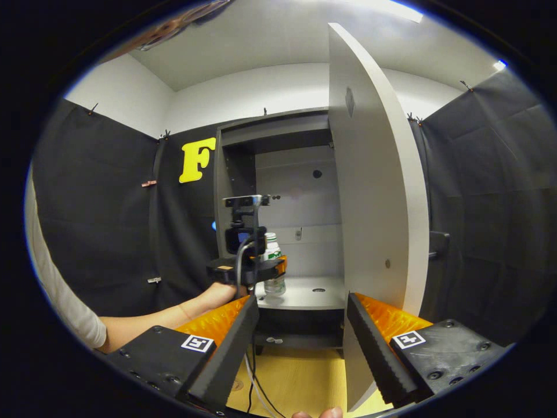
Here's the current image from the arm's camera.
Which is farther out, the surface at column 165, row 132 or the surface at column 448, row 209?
the surface at column 165, row 132

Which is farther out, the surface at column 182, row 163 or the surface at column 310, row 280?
the surface at column 182, row 163

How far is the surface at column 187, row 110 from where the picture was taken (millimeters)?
~1008mm

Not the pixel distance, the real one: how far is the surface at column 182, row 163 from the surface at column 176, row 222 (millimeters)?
~375mm

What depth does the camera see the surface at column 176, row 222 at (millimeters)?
~923mm

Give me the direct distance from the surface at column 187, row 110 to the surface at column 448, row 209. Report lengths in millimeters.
~1689mm

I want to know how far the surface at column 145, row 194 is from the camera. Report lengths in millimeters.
~933mm

